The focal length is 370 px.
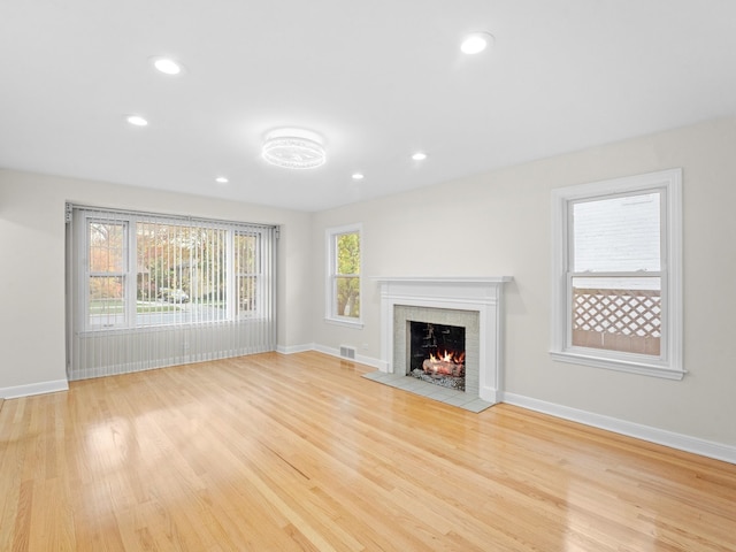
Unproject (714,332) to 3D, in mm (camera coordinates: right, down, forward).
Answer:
(2640, 433, 2779)

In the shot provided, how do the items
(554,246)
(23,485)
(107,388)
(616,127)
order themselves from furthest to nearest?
(107,388)
(554,246)
(616,127)
(23,485)

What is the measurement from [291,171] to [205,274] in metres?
2.62

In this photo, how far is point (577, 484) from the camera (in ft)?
7.91

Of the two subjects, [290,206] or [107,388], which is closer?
[107,388]

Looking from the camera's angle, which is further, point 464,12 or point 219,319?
point 219,319

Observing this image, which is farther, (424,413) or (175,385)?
(175,385)

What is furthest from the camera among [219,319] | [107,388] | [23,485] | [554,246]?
[219,319]

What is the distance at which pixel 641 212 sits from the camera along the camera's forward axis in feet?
10.5

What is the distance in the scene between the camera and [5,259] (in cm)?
407

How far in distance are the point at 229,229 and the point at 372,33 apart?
4883mm

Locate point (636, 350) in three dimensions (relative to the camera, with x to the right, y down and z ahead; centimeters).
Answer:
(235, 65, 320)

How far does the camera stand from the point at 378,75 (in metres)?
2.20

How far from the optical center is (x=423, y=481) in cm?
244

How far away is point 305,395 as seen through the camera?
13.8 ft

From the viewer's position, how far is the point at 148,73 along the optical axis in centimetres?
217

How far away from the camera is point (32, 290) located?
423cm

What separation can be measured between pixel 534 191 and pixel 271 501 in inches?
141

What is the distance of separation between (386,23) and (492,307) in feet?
9.85

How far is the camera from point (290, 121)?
285 cm

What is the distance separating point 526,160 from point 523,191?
31 cm

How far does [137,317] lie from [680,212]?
20.9 ft

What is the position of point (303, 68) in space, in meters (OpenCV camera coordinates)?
(-0.38, -1.21, 2.13)
